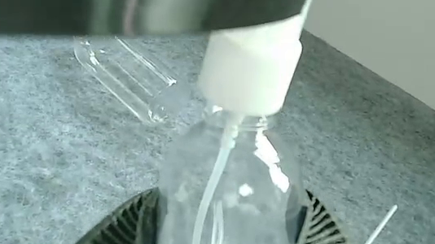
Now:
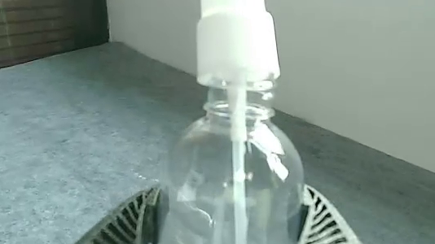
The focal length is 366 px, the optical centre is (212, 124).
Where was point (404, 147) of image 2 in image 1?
[378, 57]
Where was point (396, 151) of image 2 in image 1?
[368, 61]
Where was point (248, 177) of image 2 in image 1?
moved
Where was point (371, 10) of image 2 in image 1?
out of view
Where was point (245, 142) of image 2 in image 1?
moved
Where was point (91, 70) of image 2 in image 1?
out of view
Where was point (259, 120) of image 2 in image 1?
moved
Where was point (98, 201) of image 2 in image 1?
[24, 43]
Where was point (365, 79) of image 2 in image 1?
out of view
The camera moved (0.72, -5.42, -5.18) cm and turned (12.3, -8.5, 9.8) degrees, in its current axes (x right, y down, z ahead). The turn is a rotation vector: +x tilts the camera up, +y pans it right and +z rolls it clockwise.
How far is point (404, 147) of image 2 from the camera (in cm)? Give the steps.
In image 1: (378, 57)
Lens distortion: small
With the camera's turn undone = (378, 57) rotated by (-12.3, 8.5, -9.8) degrees = (435, 100)
Shift in y = 100 - 147 = -47 px
Pixels from centre = 100 - 124 = -24 px
Depth = (focal length * move down - pixels from centre * move ahead) / shift = (366 * (-5.42) - (-24) * (-5.18)) / (-47) = (-1983.72 - 124.32) / (-47) = -2108.04 / (-47) = 44.9 cm
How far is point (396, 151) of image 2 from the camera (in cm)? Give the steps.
In image 1: (368, 61)
Lens distortion: small
With the camera's turn undone = (368, 61) rotated by (-12.3, 8.5, -9.8) degrees = (425, 106)
Shift in y = 106 - 151 = -45 px
Pixels from centre = 106 - 124 = -18 px
Depth = (focal length * move down - pixels from centre * move ahead) / shift = (366 * (-5.42) - (-18) * (-5.18)) / (-45) = (-1983.72 - 93.24) / (-45) = -2076.96 / (-45) = 46.2 cm
